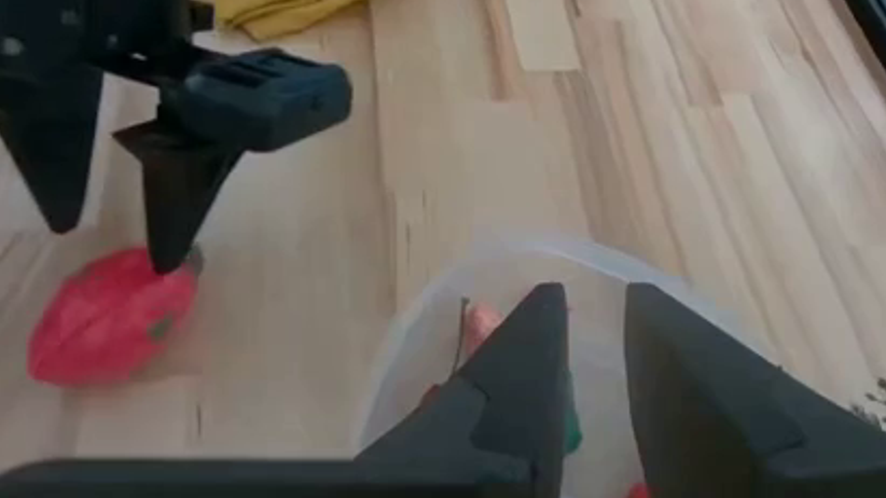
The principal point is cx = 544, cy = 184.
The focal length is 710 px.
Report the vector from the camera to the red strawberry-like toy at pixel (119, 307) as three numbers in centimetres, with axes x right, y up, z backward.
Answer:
[-17.0, -4.9, -28.3]
